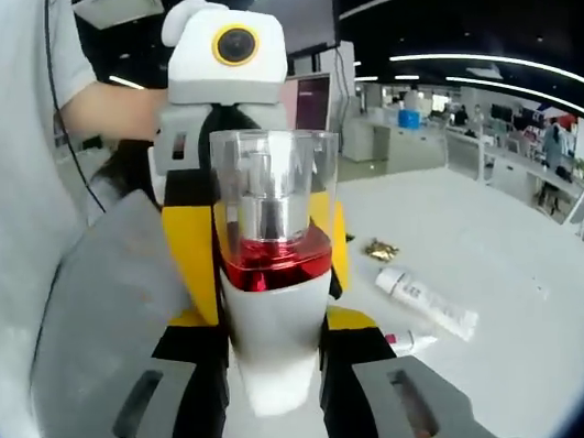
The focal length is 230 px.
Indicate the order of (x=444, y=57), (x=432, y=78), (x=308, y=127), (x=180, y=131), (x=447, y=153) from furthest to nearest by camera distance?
1. (x=432, y=78)
2. (x=444, y=57)
3. (x=447, y=153)
4. (x=308, y=127)
5. (x=180, y=131)

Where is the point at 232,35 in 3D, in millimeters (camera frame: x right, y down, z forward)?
(-32, -103, 98)

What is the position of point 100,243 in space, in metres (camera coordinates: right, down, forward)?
(-0.250, 0.038, 0.230)

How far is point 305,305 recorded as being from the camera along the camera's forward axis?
0.251ft

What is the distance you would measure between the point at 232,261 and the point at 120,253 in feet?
0.936

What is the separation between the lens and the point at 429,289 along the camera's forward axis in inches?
12.01

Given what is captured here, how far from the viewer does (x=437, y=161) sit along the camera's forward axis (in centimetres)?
214.8

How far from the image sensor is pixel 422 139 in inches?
89.67

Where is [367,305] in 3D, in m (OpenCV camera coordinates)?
(0.116, 0.132, 0.325)

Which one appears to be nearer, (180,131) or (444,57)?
(180,131)

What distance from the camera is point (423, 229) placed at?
1.683ft

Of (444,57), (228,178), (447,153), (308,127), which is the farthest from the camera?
(444,57)

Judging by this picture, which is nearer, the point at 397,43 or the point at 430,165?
the point at 430,165

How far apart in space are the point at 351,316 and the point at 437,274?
0.372 meters

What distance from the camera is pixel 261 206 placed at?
0.064 m

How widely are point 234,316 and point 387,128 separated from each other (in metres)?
3.625

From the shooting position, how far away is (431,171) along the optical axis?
0.970m

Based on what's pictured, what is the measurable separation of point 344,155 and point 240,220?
421.2cm

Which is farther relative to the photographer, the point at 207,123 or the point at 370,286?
the point at 370,286

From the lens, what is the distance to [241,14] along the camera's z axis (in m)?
0.095

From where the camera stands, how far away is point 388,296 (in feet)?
1.107

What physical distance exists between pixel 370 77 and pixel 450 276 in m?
6.022

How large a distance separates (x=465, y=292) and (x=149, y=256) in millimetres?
532
